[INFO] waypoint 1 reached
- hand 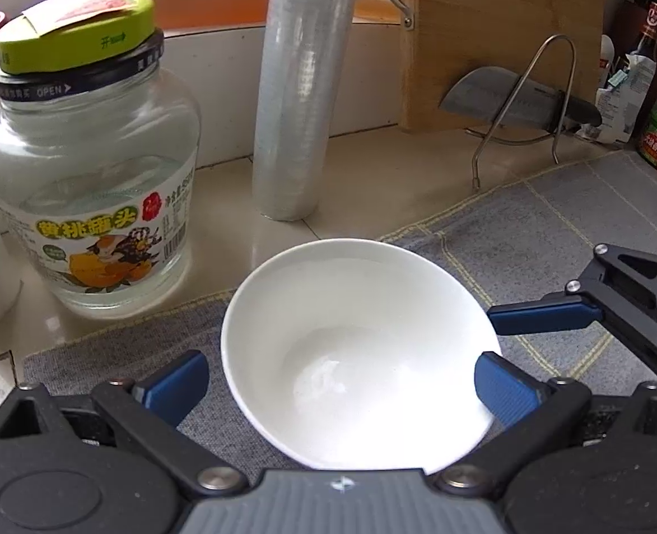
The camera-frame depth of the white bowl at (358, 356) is 187 millimetres.
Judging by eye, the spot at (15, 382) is 161 millimetres from the camera.
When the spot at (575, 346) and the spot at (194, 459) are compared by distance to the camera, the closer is the spot at (194, 459).
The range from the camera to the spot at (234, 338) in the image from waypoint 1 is 149 millimetres.
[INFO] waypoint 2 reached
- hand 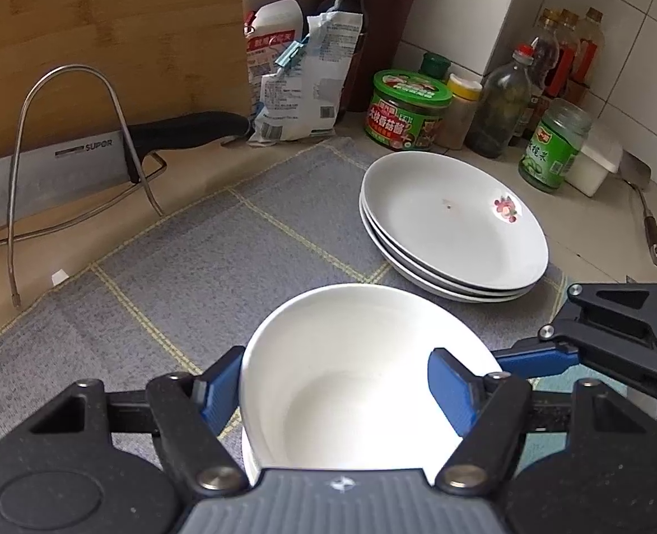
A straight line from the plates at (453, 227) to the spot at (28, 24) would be 387 millimetres long.
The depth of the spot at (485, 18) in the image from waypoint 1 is 259 millimetres.
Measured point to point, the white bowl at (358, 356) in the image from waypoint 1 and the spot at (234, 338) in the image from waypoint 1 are 63 millimetres apart.
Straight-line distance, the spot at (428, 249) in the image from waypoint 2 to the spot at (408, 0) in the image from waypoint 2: 361 millimetres.
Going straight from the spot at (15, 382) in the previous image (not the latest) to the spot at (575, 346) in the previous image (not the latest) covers 324 millimetres.
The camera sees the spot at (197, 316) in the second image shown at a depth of 273 millimetres.
